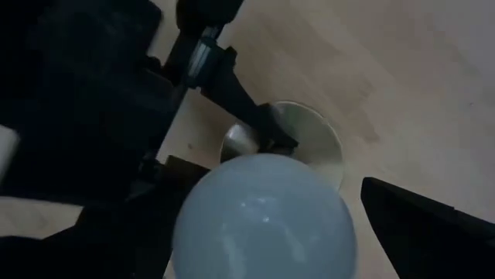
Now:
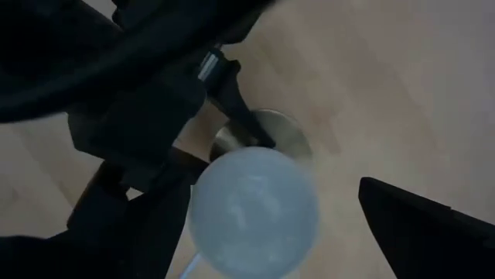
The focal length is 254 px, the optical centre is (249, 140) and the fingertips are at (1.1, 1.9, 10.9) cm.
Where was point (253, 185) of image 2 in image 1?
[260, 208]
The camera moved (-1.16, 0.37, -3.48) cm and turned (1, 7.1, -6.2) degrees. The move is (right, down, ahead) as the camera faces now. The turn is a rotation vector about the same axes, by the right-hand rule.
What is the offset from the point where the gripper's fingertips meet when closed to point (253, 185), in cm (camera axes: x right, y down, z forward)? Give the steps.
In image 1: (260, 208)
Lens distortion: small
Without the rotation = (260, 208) rotated by (-1, -7.1, 6.2) degrees = (221, 212)
Parallax in x = 221 - 253 = -32 px
Pixels from centre = 221 - 249 = -28 px
Depth = (focal length · move right - pixels from centre · move ahead) / parallax = (254 · (-1.16) - (-28) · (-3.48)) / (-32) = (-294.64 - 97.44) / (-32) = -392.08 / (-32) = 12.3 cm
Right of the camera = (x - centre x) · depth / focal length = (253 - 249) · 12.3 / 254 = 0.2 cm
Down from the camera = (y - centre y) · depth / focal length = (185 - 140) · 12.3 / 254 = 2.2 cm
Offset = (right, down, depth) - fingertips = (0.2, 2.2, 12.3) - (1.1, 1.9, 10.9) = (-0.9, 0.3, 1.4) cm
Between the fingers? maybe
